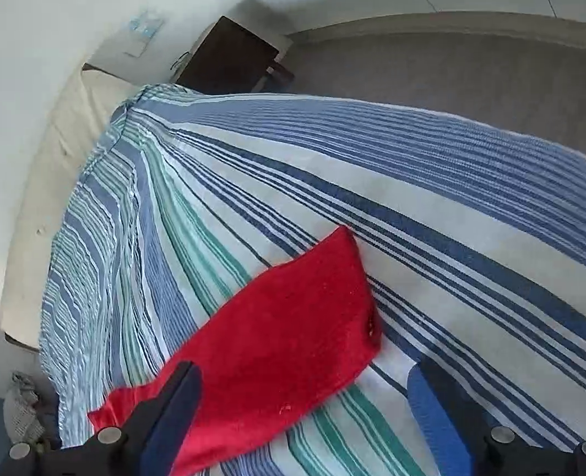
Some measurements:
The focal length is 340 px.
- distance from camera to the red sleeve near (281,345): 17.8 cm
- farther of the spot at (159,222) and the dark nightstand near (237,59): the dark nightstand near (237,59)
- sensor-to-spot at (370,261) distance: 16.0 cm
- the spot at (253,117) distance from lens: 34.9 cm
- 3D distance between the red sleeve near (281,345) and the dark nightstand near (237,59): 142.3 cm
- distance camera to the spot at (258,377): 18.2 cm
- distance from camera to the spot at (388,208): 16.4 cm
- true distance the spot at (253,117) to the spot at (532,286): 31.6 cm
